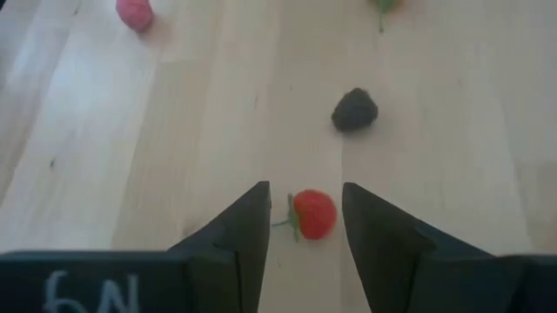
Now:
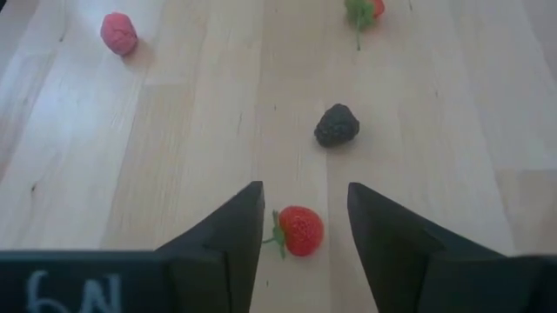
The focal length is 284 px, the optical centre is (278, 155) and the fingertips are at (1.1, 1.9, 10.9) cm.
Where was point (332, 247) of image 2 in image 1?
[344, 232]
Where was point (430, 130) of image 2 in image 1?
[450, 118]
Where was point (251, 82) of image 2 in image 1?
[267, 62]
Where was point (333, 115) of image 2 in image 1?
[352, 100]
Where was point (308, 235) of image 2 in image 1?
[321, 219]
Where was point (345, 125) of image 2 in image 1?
[364, 110]
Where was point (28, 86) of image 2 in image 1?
[44, 60]
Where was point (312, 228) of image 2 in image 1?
[325, 212]
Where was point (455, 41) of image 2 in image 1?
[483, 25]
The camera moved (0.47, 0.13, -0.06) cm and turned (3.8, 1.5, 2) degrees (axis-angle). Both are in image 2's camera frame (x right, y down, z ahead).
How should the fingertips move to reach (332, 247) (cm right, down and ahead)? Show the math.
Same point in image 1: (344, 232)
Lens distortion: small
Corrected for the turn = (344, 232) rotated by (-3.8, -1.5, -2) degrees = (340, 250)
Shift in x = 340 − 332 = 8 px, too small to triangulate
Estimated depth ≈ 15.2 cm
Right of the camera = (x − centre x) × depth ÷ focal length = (332 − 278) × 15.2 ÷ 284 = 2.9 cm
Down from the camera = (y − centre y) × depth ÷ focal length = (247 − 155) × 15.2 ÷ 284 = 4.9 cm
From the fingertips = (right, down, depth) − fingertips = (2.9, 4.9, 15.2) − (1.1, 1.9, 10.9) = (1.8, 3.0, 4.3) cm
Between the fingers? no
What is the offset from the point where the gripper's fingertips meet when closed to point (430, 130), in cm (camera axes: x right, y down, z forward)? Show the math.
Same point in image 1: (450, 118)
Lens distortion: small
Corrected for the turn = (450, 118) rotated by (-3.8, -1.5, -2) degrees = (438, 132)
Shift in x = 438 − 430 = 8 px, too small to triangulate
Estimated depth ≈ 17.0 cm
Right of the camera = (x − centre x) × depth ÷ focal length = (430 − 278) × 17.0 ÷ 284 = 9.1 cm
Down from the camera = (y − centre y) × depth ÷ focal length = (130 − 155) × 17.0 ÷ 284 = -1.5 cm
From the fingertips = (right, down, depth) − fingertips = (9.1, -1.5, 17.0) − (1.1, 1.9, 10.9) = (8.0, -3.4, 6.1) cm
Between the fingers? no
